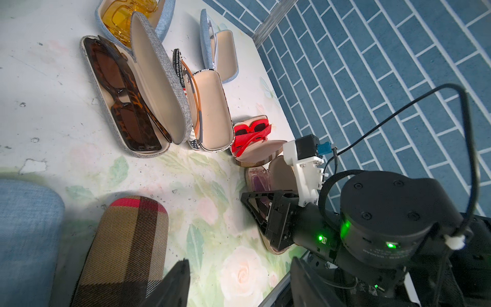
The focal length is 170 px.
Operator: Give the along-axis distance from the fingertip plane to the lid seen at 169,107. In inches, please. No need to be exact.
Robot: 6 in.
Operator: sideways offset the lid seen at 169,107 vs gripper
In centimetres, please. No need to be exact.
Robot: Left: 9 cm.
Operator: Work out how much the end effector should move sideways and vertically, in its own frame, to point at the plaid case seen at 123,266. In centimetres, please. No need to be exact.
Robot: Left: 10 cm; down: 5 cm.
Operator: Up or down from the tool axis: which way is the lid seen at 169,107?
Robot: Up.
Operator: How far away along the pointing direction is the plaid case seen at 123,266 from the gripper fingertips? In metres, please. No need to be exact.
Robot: 0.03 m.
